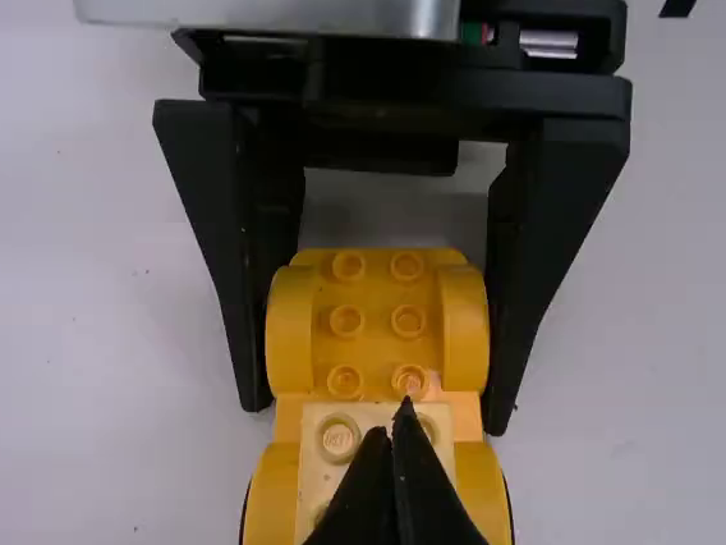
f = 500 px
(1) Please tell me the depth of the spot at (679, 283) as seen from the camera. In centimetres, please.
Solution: 15.6 centimetres
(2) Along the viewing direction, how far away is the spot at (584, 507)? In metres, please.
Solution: 0.129 metres
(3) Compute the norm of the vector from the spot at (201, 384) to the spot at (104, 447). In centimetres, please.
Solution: 3.0 centimetres
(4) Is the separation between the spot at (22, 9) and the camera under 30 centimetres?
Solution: yes
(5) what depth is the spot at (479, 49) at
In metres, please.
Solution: 0.099 metres
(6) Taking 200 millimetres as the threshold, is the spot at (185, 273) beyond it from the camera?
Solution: no
